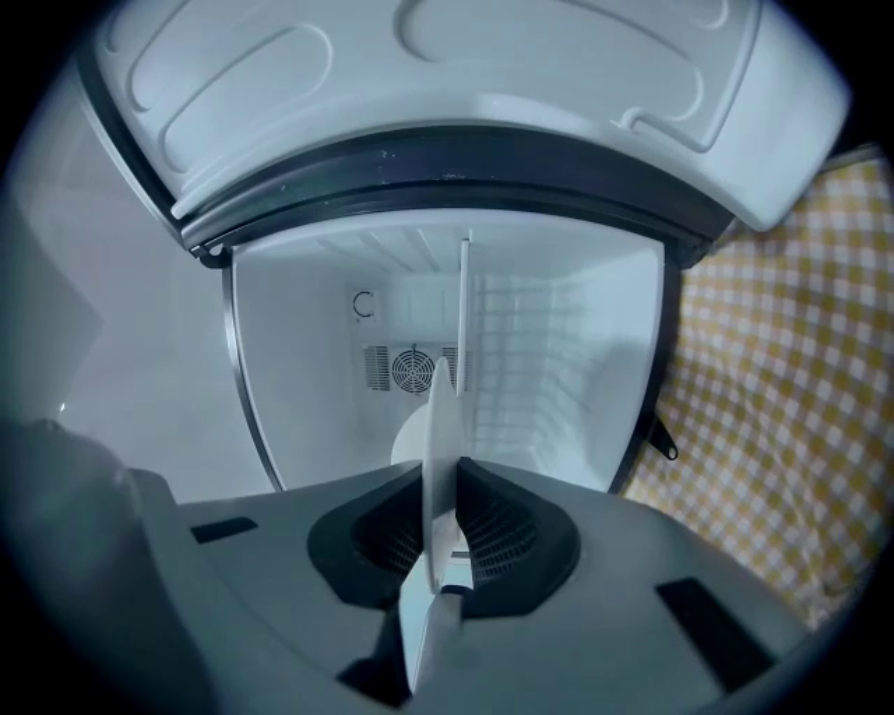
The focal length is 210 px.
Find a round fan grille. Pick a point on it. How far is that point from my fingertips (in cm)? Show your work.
Where the fingertips would meet: at (433, 455), depth ≈ 10.7 cm
Round fan grille: at (414, 369), depth ≈ 37.8 cm
Ahead = object depth − fingertip depth = 37.8 − 10.7 = 27.1 cm
Right of the fingertips ≈ -5.2 cm
Down from the fingertips ≈ -2.9 cm
Straight-line distance = √(ahead² + right² + down²) = √(27.1² + (-5.2)² + (-2.9)²) = 27.7 cm
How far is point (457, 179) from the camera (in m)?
0.092
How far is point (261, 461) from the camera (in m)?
0.211
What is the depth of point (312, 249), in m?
0.174
